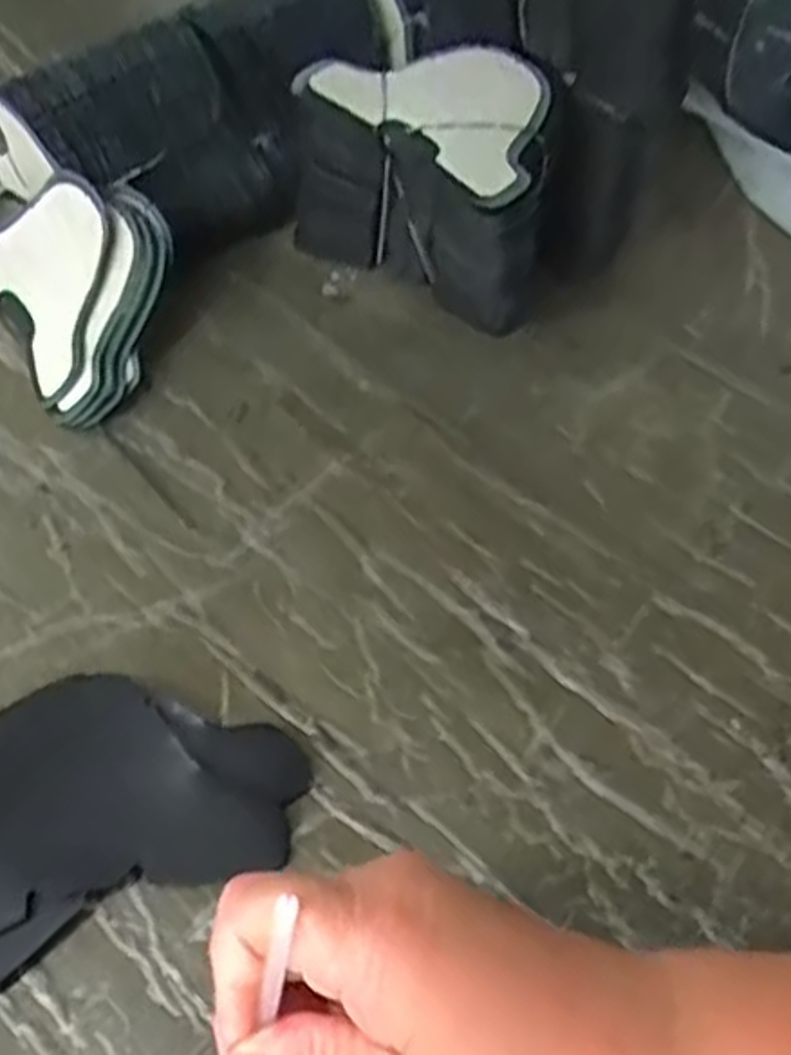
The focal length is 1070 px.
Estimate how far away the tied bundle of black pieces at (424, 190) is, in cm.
54.2
